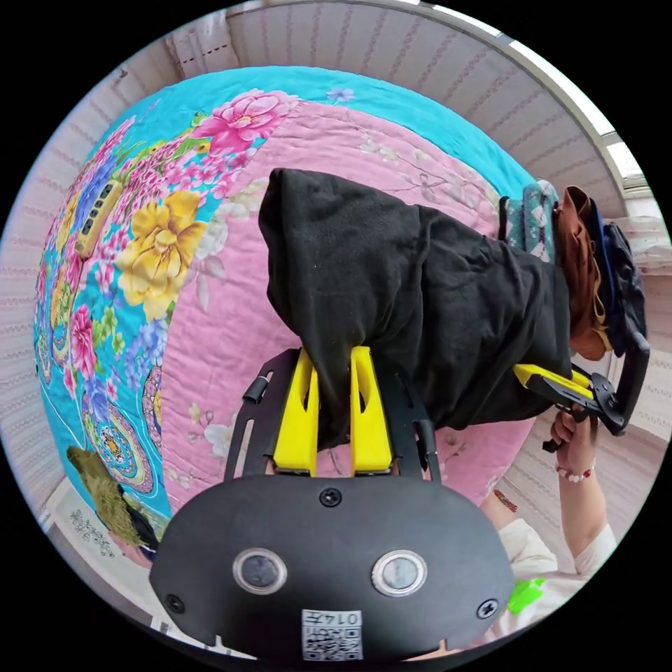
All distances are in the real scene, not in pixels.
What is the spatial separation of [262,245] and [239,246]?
1.91 inches

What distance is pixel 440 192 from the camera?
0.297 m

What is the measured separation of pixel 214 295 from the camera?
283 millimetres

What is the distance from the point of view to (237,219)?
0.276m

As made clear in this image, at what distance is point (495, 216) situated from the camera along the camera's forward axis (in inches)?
12.46

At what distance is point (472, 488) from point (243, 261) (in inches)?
29.63

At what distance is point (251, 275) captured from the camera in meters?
0.286

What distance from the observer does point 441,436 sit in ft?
1.128

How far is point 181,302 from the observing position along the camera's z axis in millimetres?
277

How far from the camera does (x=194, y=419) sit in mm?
295

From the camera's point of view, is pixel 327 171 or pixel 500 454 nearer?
pixel 327 171

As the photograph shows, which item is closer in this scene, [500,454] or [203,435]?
[203,435]

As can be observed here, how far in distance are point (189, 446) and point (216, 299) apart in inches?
11.89

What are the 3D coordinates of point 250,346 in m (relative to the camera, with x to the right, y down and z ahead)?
(-0.142, 0.005, 0.295)

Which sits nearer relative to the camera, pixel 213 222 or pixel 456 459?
pixel 213 222

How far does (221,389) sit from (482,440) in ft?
1.835

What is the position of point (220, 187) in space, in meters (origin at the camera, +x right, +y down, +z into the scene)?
(-0.231, -0.299, 0.265)

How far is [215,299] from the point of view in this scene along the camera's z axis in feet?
0.929

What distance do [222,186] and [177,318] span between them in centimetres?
26.6

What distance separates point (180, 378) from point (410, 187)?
0.558 m

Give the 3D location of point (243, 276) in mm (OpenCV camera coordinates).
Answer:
(-156, -107, 285)
